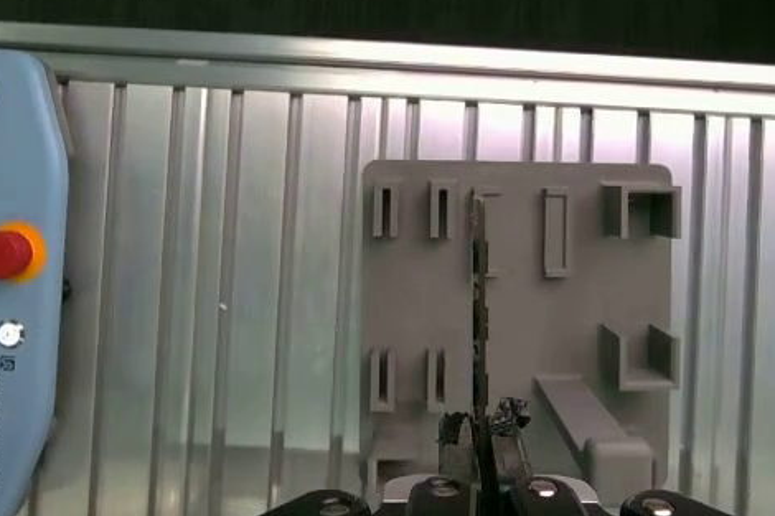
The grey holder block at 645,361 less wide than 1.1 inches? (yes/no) no
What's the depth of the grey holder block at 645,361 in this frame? 43.2 centimeters
